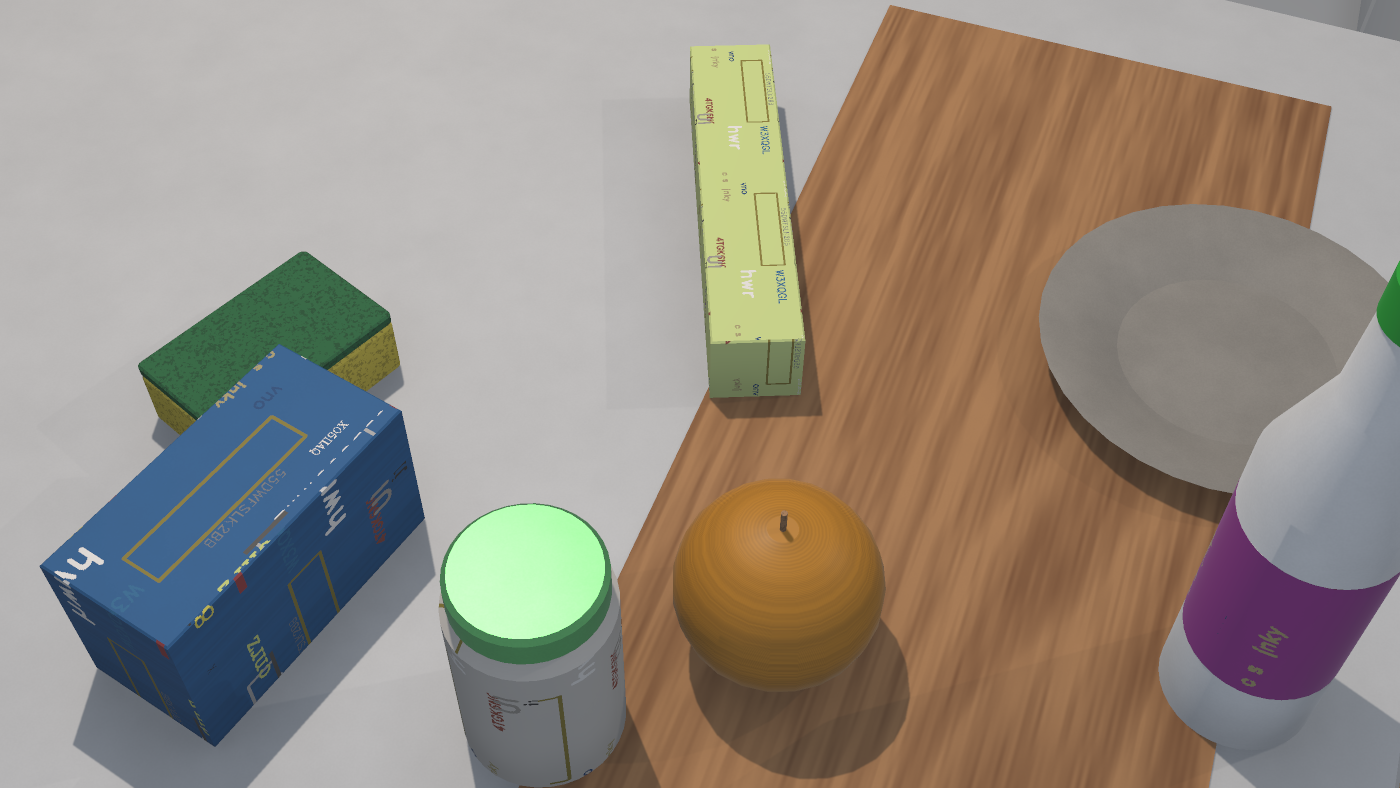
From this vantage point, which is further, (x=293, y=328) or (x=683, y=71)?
(x=683, y=71)

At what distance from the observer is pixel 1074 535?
2.237 ft

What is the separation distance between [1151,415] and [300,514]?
0.371 metres

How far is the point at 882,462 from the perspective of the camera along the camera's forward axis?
0.705 m

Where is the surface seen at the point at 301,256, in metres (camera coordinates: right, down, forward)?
(-0.182, -0.063, 0.732)

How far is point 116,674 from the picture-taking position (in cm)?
62.7

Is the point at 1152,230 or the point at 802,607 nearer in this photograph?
the point at 802,607

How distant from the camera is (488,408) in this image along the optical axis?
72.4 cm

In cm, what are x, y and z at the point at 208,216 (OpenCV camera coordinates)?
(-24.5, -8.8, 80.0)

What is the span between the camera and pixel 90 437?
0.712 m

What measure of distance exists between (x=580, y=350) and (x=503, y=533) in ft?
0.677

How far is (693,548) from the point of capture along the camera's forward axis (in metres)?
0.602

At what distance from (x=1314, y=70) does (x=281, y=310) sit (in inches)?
22.27

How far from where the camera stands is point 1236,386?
72.9 centimetres

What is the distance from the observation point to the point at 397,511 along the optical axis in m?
0.661

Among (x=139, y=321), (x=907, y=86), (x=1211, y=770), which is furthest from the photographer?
(x=907, y=86)

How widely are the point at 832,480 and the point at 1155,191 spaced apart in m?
0.252
